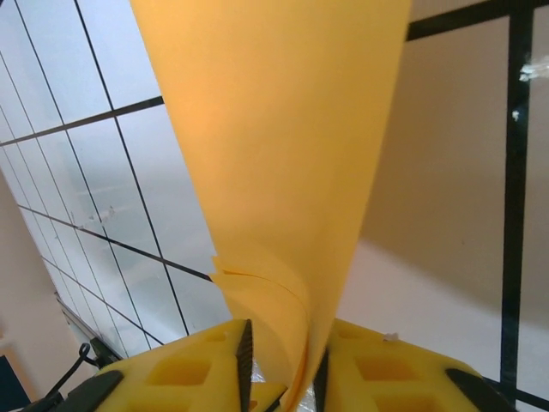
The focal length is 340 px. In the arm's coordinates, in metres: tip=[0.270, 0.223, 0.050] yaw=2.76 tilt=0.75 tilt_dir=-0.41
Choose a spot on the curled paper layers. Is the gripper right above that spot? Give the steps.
Curled paper layers: pixel (274, 129)
Where the gripper would land: (357, 270)
Offset right in the image ≈ -0.029 m
Offset up in the image ≈ 0.048 m
Image right, in the arm's axes = (cos(yaw), sin(yaw)) = (cos(2.76), sin(2.76)) = (-0.928, 0.372)
Image up, in the arm's axes = (-sin(yaw), cos(yaw)) = (-0.372, -0.928)
Move = offset right × image right + offset up × image up = -0.029 × (-0.928, 0.372) + 0.048 × (-0.372, -0.928) = (0.009, -0.055) m
New position = tip + move = (0.270, 0.223) + (0.009, -0.055) = (0.279, 0.168) m
Distance to move = √(0.009² + (-0.055)²) = 0.056 m
Lined up (within 0.02 m)? 0.056 ≥ 0.02, so no
